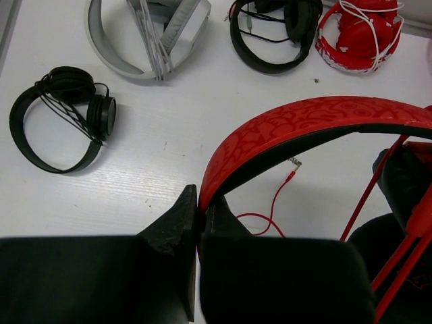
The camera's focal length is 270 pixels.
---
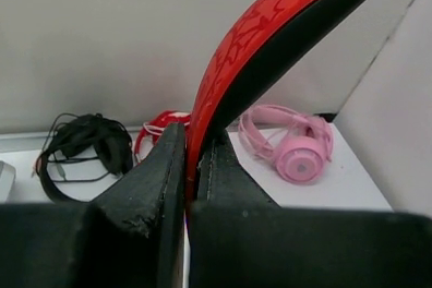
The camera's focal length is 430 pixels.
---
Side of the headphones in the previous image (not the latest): left.
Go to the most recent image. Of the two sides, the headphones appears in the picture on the right.
